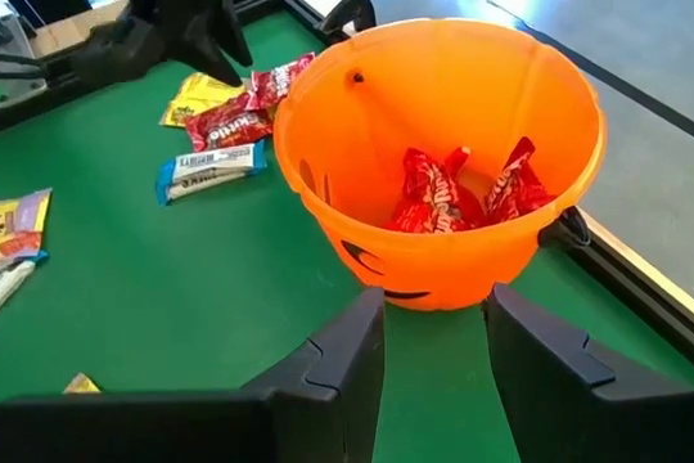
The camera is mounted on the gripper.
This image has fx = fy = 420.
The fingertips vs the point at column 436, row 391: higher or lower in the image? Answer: higher
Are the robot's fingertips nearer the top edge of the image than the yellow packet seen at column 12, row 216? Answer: no
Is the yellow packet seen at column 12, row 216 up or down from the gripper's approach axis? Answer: down
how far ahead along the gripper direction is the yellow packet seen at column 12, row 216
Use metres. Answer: around 0.251 m
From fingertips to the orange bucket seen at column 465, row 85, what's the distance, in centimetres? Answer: around 23.3 cm
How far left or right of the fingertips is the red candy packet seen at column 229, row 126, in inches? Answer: 7.0 in left
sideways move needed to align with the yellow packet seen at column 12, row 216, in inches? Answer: 14.0 in left
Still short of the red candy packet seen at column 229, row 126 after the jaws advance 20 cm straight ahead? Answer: yes
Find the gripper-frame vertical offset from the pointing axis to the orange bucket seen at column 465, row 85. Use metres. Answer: 0.049 m up
